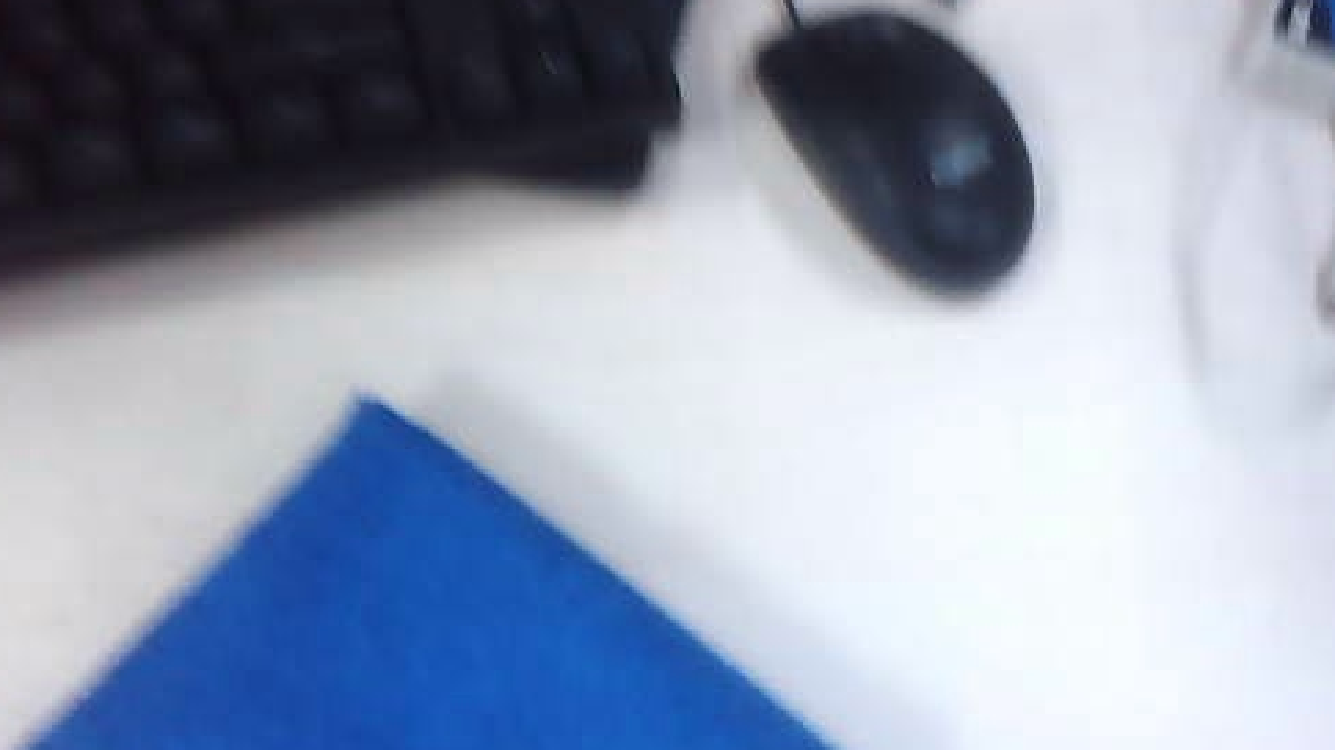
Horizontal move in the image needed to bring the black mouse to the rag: left.
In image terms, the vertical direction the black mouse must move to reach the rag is down.
